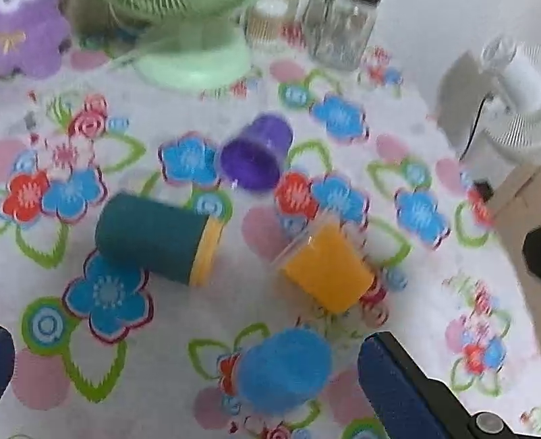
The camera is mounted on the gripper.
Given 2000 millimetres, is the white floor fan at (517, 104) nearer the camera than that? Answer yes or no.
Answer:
yes
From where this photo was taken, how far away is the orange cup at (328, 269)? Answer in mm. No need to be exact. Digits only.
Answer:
370
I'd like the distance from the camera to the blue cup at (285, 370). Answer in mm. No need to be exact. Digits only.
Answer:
287
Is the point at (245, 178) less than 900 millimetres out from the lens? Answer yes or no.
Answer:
yes
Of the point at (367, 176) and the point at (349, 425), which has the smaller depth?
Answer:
point at (349, 425)
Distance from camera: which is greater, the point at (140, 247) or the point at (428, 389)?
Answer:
point at (140, 247)
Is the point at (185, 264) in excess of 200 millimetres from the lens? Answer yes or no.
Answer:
yes
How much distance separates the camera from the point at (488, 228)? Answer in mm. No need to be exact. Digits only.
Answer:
518
